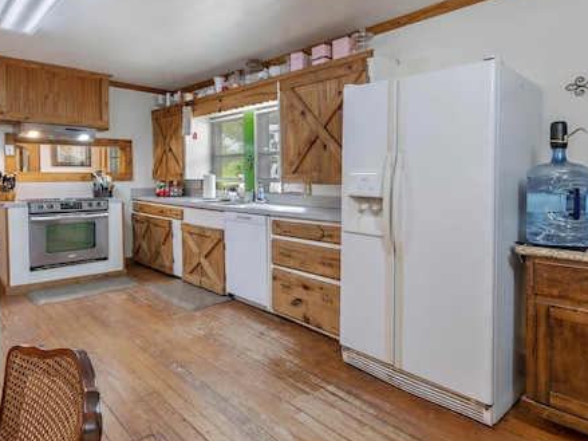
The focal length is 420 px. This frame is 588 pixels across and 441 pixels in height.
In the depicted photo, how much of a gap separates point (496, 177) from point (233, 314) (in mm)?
2535

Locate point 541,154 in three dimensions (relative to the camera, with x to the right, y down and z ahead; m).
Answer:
(1.51, -0.40, 2.66)

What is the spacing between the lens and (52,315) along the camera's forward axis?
3764 millimetres

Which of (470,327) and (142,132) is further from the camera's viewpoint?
(142,132)

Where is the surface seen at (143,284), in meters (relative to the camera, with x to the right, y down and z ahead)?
(-1.74, 0.75, 4.84)

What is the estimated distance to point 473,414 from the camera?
7.34 feet

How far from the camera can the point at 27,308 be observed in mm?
3971

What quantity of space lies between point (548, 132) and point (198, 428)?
2650 millimetres

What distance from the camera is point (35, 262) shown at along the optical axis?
4.57m

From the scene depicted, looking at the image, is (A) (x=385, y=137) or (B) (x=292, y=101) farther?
(B) (x=292, y=101)

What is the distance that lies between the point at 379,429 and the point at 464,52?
2567 mm

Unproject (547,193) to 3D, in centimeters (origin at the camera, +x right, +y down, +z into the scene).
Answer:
(132, -14, 227)

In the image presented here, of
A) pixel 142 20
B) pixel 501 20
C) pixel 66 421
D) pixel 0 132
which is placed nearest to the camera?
pixel 66 421

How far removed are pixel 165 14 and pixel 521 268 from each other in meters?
3.11

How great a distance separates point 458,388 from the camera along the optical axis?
2.27 metres

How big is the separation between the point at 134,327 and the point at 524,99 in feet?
10.6

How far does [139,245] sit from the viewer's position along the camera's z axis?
5.80 metres

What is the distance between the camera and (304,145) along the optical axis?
380 centimetres

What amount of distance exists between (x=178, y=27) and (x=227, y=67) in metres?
1.35

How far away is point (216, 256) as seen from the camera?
14.3 feet

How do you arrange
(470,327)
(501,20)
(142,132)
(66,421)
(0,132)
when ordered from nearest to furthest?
1. (66,421)
2. (470,327)
3. (501,20)
4. (0,132)
5. (142,132)

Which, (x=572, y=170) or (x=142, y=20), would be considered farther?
(x=142, y=20)

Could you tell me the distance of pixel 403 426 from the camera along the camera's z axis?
7.06 feet
